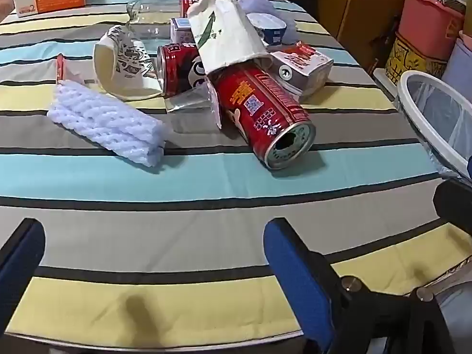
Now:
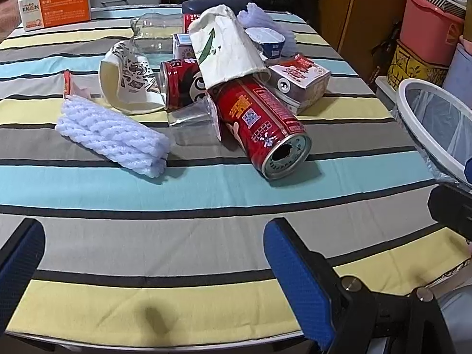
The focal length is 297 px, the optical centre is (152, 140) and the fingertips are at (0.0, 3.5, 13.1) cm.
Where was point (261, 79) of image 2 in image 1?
[262, 65]
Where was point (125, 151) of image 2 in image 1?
[120, 138]
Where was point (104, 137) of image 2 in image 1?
[98, 124]
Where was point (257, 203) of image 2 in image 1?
[259, 194]
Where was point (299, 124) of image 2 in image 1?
[304, 112]
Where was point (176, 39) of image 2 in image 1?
[174, 23]
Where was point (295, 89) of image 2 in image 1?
[298, 77]
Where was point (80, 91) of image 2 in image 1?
[74, 77]
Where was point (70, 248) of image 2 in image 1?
[62, 241]
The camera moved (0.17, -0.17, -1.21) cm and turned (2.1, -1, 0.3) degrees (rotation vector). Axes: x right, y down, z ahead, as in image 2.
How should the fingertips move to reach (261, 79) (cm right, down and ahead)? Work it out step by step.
Match in image 1: (262, 65)
Lens distortion: too large to triangulate
Estimated depth ~ 25.1 cm
Right of the camera ~ 9.8 cm
Down from the camera ~ -5.4 cm
From the fingertips = (right, down, depth) - fingertips = (9.8, -5.4, 25.1) - (0.0, 3.5, 13.1) = (9.8, -8.9, 12.0) cm
Would closing now pinch that exact spot? no
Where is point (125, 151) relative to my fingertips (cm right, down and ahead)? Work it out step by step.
Match in image 1: (120, 138)
Lens distortion: small
Corrected for the turn = (120, 138) rotated by (-2.1, 1, -0.3) degrees = (125, 149)
Disparity in y = 149 - 151 = -2 px, too small to triangulate
Estimated depth ~ 23.1 cm
Right of the camera = (x - centre x) * depth / focal length = (125 - 152) * 23.1 / 297 = -2.1 cm
Down from the camera = (y - centre y) * depth / focal length = (151 - 140) * 23.1 / 297 = 0.9 cm
From the fingertips = (right, down, depth) - fingertips = (-2.1, 0.9, 23.1) - (0.0, 3.5, 13.1) = (-2.1, -2.6, 10.0) cm
Would closing now pinch that exact spot? no
